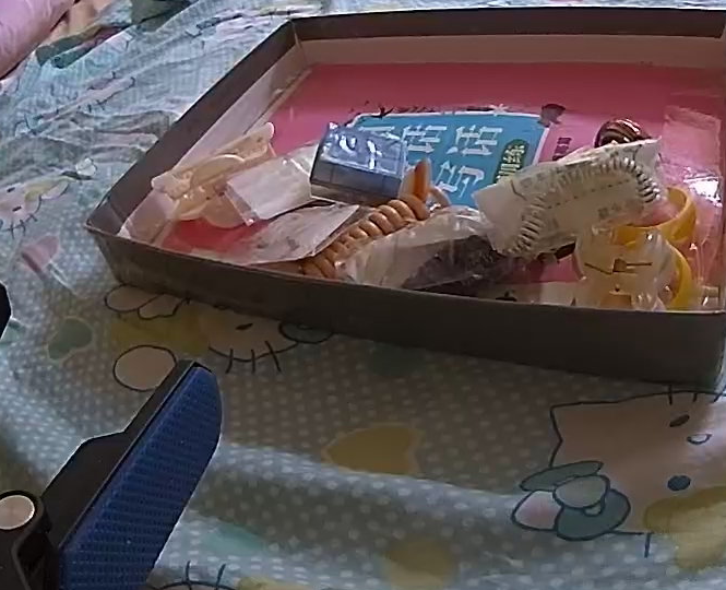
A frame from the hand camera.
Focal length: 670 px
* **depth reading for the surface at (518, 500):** 20.2 cm
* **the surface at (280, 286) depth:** 26.9 cm
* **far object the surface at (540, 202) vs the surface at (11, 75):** the surface at (11, 75)
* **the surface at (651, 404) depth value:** 21.8 cm
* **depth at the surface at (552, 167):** 22.7 cm
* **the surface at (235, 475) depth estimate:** 24.0 cm
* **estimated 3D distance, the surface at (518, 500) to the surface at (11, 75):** 70.4 cm
